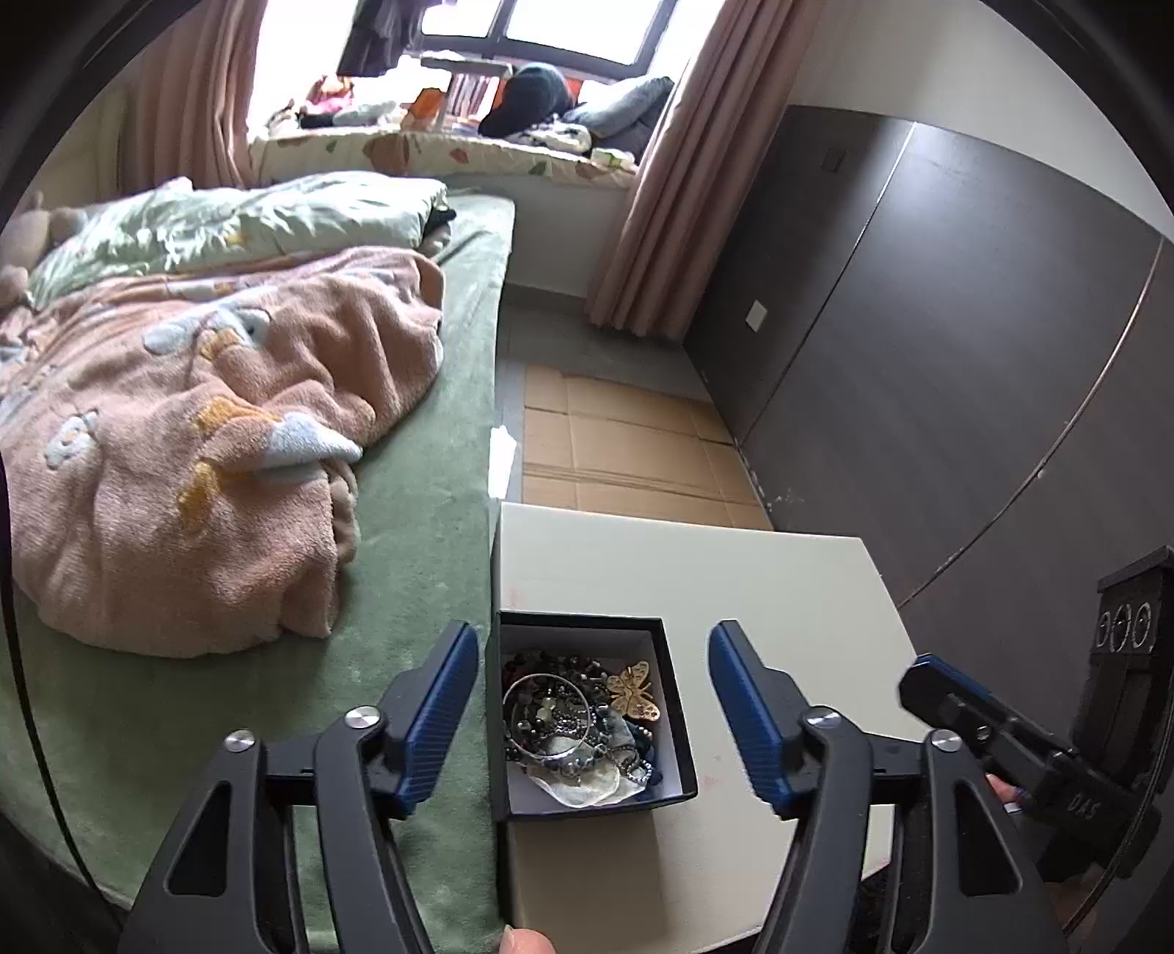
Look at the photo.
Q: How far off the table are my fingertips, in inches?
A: 6.6 in
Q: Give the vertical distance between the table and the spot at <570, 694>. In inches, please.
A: 1.3 in
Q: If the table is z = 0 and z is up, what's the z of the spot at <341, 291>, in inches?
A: 3.8 in
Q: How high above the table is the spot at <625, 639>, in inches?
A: 1.8 in
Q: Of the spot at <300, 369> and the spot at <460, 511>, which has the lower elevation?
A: The spot at <460, 511>
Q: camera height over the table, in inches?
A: 11.1 in
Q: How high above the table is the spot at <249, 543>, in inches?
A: 2.3 in
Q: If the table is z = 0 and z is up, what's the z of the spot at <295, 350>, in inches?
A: 3.1 in
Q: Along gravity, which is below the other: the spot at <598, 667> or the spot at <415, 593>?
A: The spot at <415, 593>
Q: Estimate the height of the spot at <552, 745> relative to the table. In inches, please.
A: 1.3 in
